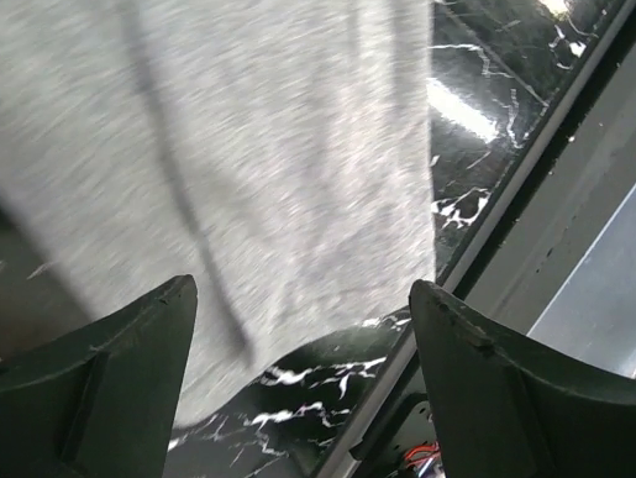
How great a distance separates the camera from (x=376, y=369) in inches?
13.23

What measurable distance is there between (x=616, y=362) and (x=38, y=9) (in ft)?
2.370

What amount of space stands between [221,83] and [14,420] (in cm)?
13.8

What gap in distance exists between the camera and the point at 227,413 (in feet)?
0.905

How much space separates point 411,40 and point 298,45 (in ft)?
0.170

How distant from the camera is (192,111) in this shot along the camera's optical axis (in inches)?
6.76

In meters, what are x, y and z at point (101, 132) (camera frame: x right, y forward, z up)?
(-0.074, 0.161, 0.036)

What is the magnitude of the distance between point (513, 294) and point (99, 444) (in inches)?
13.82

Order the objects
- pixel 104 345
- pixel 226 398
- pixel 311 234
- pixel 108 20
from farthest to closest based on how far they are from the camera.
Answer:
pixel 226 398 > pixel 311 234 > pixel 108 20 > pixel 104 345

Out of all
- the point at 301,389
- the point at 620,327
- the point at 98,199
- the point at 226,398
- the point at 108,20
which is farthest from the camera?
the point at 620,327

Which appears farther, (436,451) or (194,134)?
(436,451)

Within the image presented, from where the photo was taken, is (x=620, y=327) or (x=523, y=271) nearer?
(x=523, y=271)

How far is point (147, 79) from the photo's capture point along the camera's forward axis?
0.161 metres

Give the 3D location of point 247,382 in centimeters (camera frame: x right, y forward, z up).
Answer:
(-3.8, 26.3, -7.8)

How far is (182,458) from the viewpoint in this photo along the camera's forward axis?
0.276 m

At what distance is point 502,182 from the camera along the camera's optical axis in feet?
0.987

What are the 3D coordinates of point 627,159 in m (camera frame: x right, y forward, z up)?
(0.233, 0.361, 0.059)

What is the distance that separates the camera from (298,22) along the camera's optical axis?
0.175 m

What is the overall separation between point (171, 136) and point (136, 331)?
9.6 centimetres

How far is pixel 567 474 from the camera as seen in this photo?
0.211 ft

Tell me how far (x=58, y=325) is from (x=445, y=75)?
0.204 m

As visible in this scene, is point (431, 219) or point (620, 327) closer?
point (431, 219)

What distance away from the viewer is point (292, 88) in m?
0.187
